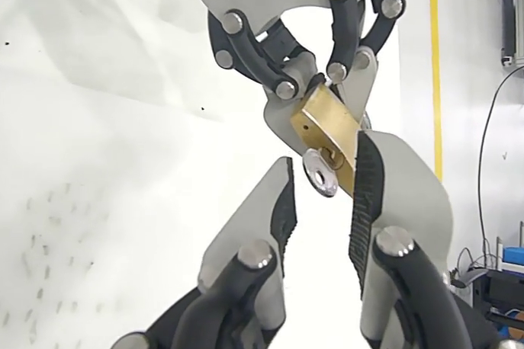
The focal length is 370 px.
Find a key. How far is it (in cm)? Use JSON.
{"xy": [319, 171], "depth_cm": 14.2}
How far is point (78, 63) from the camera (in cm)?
25.4
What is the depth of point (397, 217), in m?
0.10
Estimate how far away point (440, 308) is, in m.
0.07
